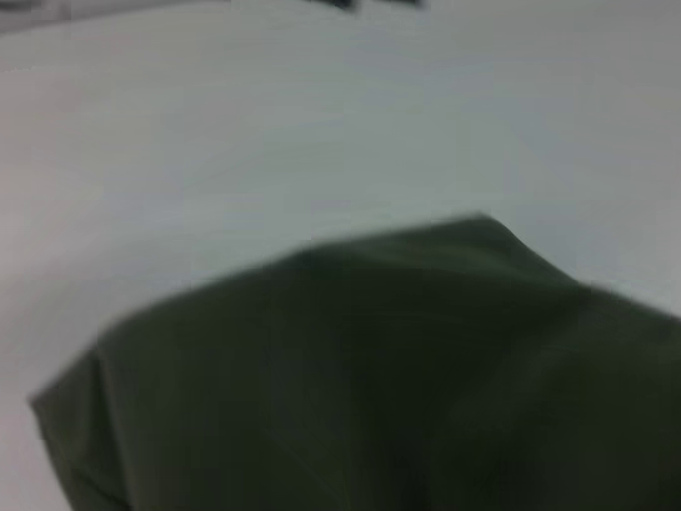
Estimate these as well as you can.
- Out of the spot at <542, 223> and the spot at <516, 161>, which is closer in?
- Closer: the spot at <542, 223>
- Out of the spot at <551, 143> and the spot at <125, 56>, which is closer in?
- Closer: the spot at <551, 143>
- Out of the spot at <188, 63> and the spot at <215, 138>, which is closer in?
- Closer: the spot at <215, 138>
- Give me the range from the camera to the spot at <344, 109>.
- Roughly 0.557 metres.
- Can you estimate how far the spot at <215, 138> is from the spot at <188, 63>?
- I'd say 0.163 metres.
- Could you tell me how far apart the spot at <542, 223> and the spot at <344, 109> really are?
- About 0.200 metres, straight-line.
